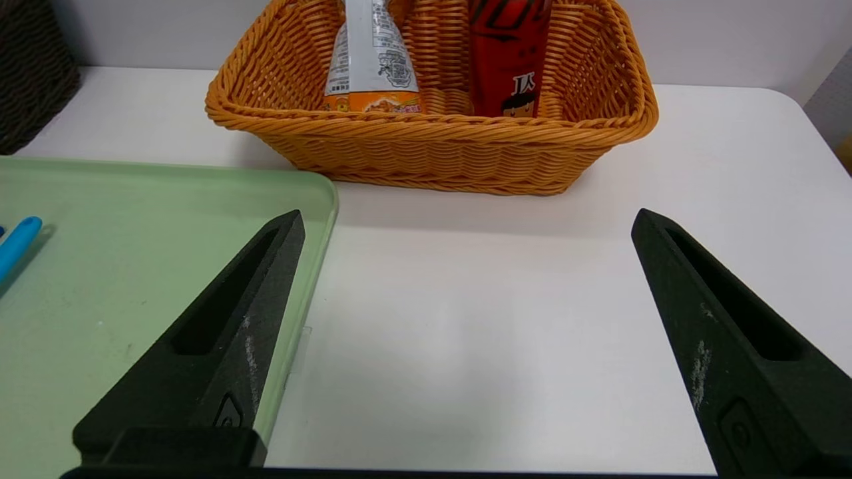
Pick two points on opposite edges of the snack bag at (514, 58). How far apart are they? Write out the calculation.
Real size ≈ 5.2 cm
Endpoints: (470, 58), (544, 58)
Size in the image = 544 - 470 = 74 px
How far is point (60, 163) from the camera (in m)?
0.362
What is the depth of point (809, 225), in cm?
32.1
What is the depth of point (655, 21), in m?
0.383
